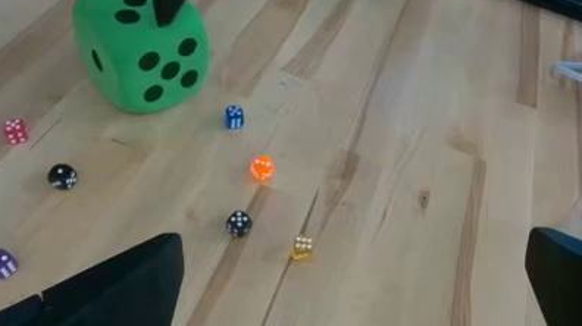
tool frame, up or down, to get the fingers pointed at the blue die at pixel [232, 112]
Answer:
Down
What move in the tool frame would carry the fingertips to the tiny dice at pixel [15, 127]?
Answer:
Left 23.4 cm / down 3.3 cm / forward 24.2 cm
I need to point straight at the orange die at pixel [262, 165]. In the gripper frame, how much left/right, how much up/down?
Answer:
Left 5.6 cm / down 6.7 cm
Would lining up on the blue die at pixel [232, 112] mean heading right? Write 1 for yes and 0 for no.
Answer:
0
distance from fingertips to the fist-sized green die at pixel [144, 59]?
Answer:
~29.2 cm
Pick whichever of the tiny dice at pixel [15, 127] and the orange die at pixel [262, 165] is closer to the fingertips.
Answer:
The orange die
